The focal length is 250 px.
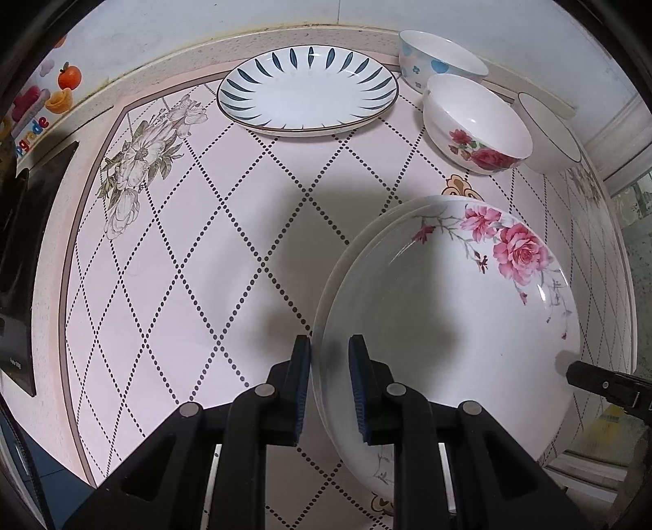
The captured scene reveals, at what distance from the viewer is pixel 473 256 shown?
0.15 metres

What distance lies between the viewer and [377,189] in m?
0.18

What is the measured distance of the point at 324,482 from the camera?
0.13m

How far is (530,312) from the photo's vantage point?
14.6cm

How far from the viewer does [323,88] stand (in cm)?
21.9

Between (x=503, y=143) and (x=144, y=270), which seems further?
(x=503, y=143)

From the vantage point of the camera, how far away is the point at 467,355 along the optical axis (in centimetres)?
15.1

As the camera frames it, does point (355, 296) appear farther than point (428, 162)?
No

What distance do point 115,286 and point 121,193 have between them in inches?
4.02

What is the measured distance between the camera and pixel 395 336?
0.14 metres

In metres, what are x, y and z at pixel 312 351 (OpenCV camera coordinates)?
(-0.007, 0.036, 0.117)

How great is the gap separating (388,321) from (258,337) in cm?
8.2

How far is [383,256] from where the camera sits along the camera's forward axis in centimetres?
13.7

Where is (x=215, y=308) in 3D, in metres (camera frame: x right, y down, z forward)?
(-0.076, 0.022, 0.158)

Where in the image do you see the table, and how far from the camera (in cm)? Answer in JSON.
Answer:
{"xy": [195, 244], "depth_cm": 16.9}

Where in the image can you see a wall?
[162,24]

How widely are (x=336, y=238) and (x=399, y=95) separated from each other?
7.92 inches

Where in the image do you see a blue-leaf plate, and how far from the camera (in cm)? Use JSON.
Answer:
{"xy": [308, 92], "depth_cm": 21.6}

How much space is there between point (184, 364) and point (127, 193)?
7.07 inches

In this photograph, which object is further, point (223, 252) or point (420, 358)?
point (223, 252)
